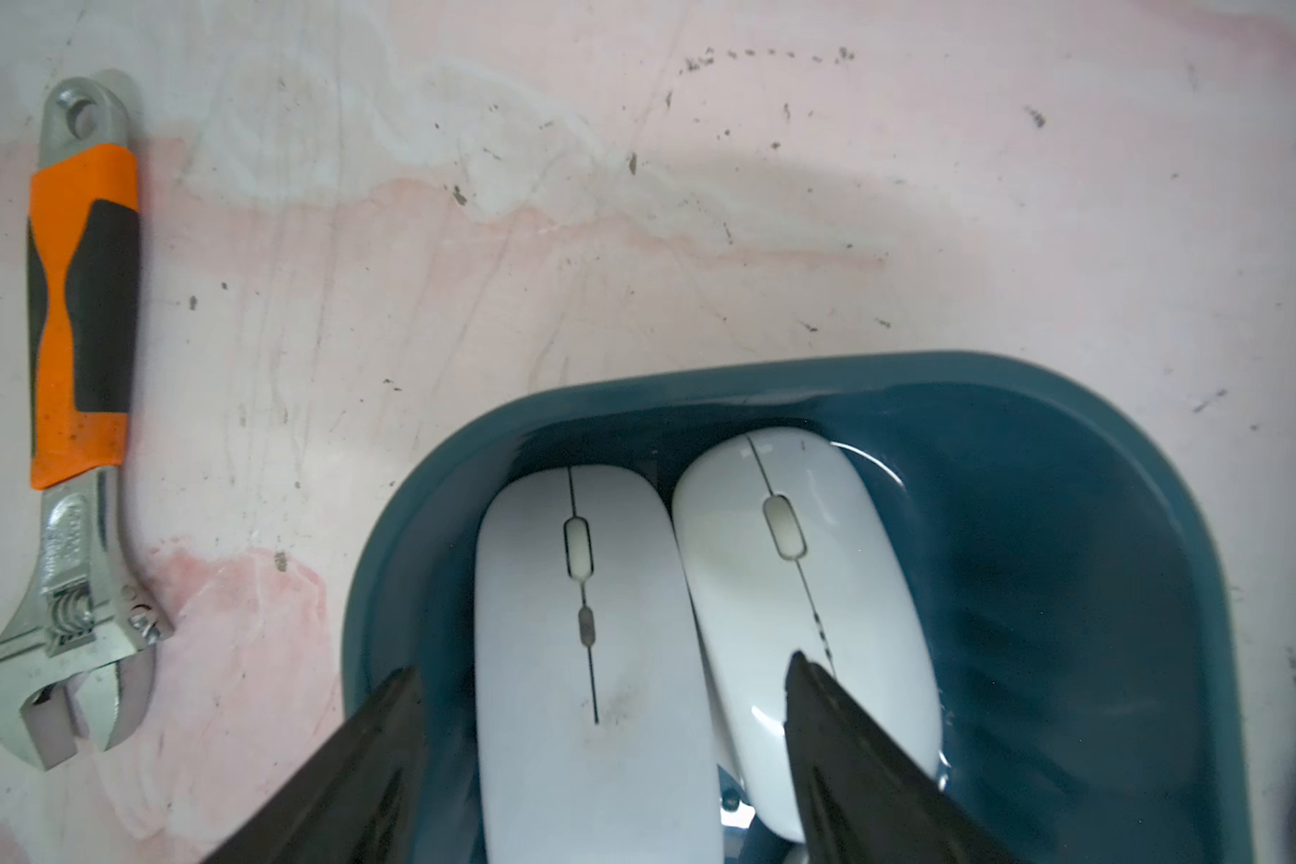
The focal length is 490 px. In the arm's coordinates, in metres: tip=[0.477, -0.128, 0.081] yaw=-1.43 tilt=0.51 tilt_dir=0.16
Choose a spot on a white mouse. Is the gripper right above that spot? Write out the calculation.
White mouse: pixel (791, 568)
Going straight down, the gripper lands at: (607, 654)
Error right in the picture ≈ 0.049 m
Error up in the picture ≈ 0.015 m
Picture right, in the arm's axes = (cos(yaw), sin(yaw)) = (cos(-1.43), sin(-1.43)) = (0.140, -0.990)
Picture up, in the arm's axes = (-sin(yaw), cos(yaw)) = (0.990, 0.140)
Move = error right × picture right + error up × picture up = 0.049 × (0.140, -0.990) + 0.015 × (0.990, 0.140) = (0.022, -0.046) m
Target = tip + move = (0.477, -0.128) + (0.022, -0.046) = (0.499, -0.174) m
Length of the move = √(0.022² + (-0.046)²) = 0.051 m
Lined up (within 0.02 m)? 0.051 ≥ 0.02, so no
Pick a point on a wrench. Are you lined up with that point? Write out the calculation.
Wrench: pixel (71, 655)
Going straight down, the gripper lands at: (607, 654)
Error right in the picture ≈ -0.166 m
Error up in the picture ≈ -0.015 m
Picture right, in the arm's axes = (cos(yaw), sin(yaw)) = (cos(-1.43), sin(-1.43)) = (0.140, -0.990)
Picture up, in the arm's axes = (-sin(yaw), cos(yaw)) = (0.990, 0.140)
Move = error right × picture right + error up × picture up = -0.166 × (0.140, -0.990) + (-0.015) × (0.990, 0.140) = (-0.038, 0.162) m
Target = tip + move = (0.477, -0.128) + (-0.038, 0.162) = (0.439, 0.034) m
Length of the move = √((-0.038)² + 0.162²) = 0.166 m
Lined up (within 0.02 m)? 0.166 ≥ 0.02, so no
